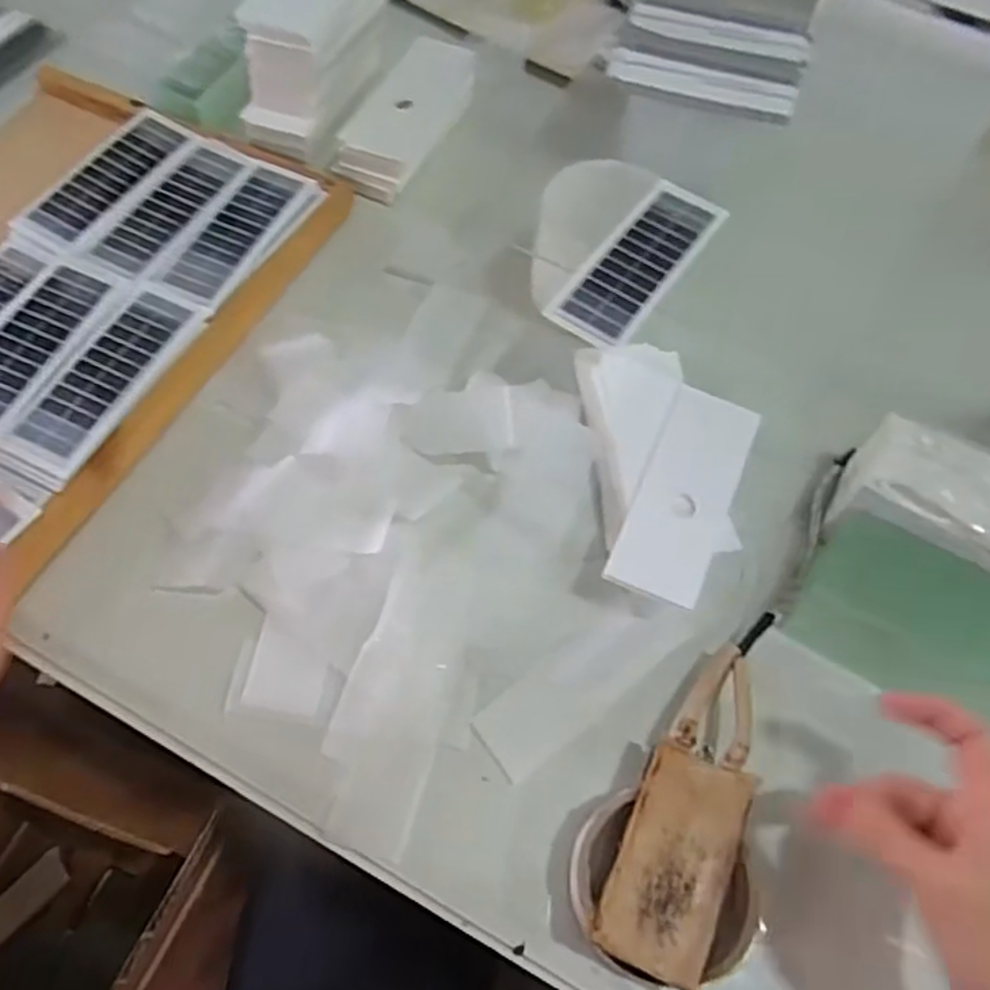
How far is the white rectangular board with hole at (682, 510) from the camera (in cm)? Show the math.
Opposite edges: (735, 404), (652, 596)
Real size ≈ 12.5 cm
Size in the image = √((735 − 652)² + (596 − 404)²) = 209 px
Focal length ≈ 770 px
Depth = focal length × real size / size in the image = 770 × 12.5 / 209 = 46.1 cm
